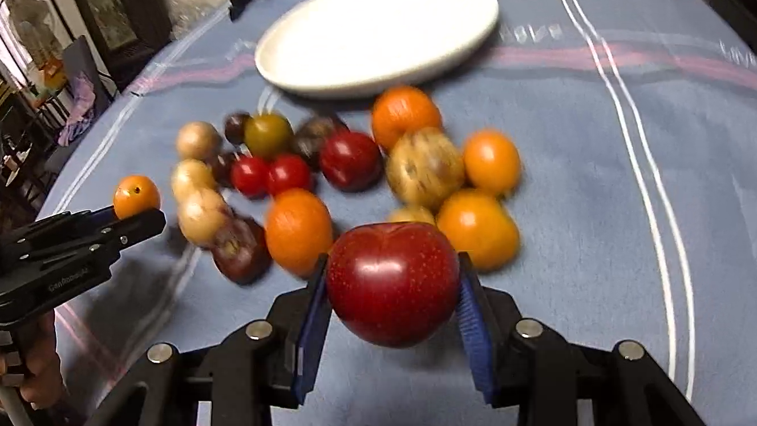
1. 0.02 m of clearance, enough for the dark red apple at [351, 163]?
no
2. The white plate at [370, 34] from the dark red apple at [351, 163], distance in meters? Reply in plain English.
Straight line: 0.211 m.
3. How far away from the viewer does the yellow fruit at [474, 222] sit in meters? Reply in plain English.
Estimated at 0.157 m.
